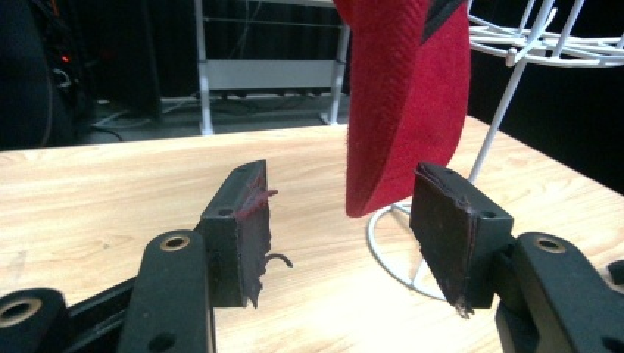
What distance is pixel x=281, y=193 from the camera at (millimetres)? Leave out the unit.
381

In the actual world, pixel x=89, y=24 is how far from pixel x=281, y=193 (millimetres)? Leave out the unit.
1678

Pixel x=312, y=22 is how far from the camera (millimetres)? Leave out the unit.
1707

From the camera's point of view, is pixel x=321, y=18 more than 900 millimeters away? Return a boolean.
True

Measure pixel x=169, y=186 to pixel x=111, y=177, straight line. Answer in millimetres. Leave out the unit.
71

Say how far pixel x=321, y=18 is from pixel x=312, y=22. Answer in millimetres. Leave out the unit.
53

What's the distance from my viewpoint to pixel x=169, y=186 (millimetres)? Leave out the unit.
369

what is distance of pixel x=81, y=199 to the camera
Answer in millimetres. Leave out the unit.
334

